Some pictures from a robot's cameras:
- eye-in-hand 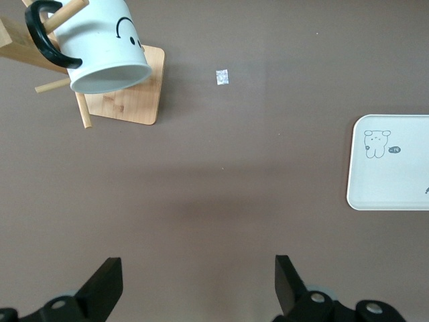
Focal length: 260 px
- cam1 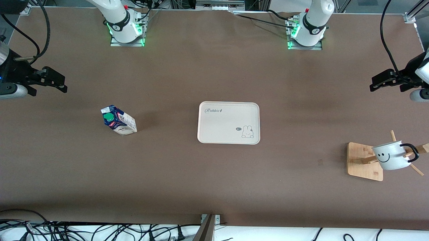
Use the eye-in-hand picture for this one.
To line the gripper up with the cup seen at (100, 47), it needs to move 11.3 cm left.
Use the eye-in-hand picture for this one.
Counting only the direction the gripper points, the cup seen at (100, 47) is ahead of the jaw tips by 12.5 cm.
